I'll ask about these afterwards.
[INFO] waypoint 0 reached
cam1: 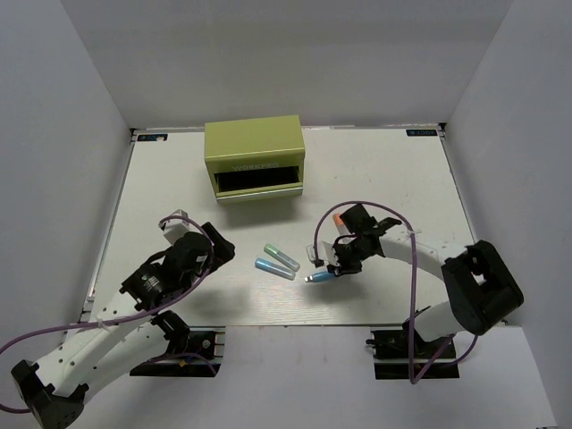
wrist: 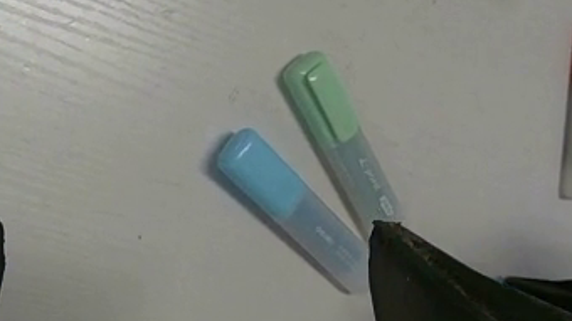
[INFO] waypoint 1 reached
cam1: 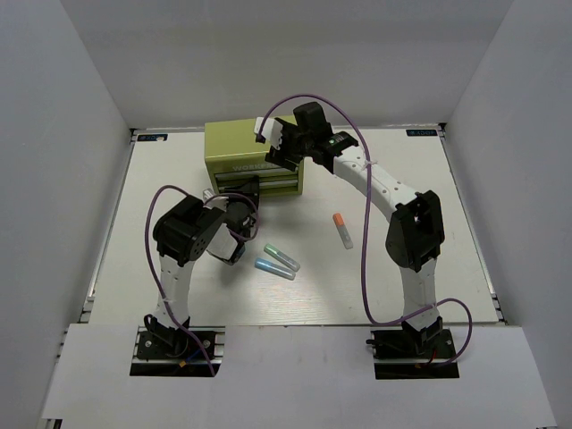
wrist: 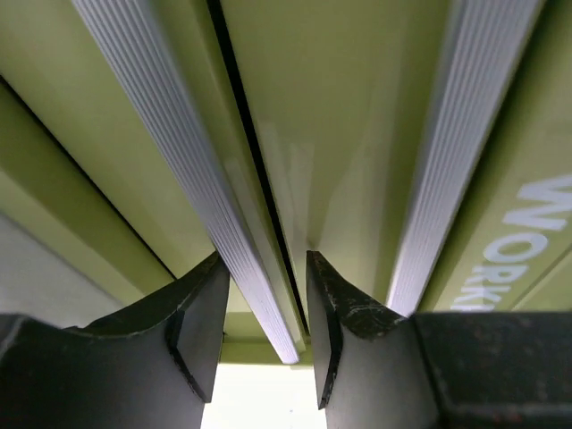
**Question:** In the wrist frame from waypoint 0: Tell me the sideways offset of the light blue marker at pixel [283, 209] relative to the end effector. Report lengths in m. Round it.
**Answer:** 0.04 right

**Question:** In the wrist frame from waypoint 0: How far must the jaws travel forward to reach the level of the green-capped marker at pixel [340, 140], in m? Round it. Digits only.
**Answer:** 0.13

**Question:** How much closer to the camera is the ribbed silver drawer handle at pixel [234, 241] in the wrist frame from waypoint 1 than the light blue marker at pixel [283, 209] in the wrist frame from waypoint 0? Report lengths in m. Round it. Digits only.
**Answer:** 0.19

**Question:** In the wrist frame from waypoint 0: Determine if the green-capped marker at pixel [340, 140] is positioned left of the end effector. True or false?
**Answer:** false

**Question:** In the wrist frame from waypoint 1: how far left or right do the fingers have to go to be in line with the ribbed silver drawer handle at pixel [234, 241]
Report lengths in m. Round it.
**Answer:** 0.01 left

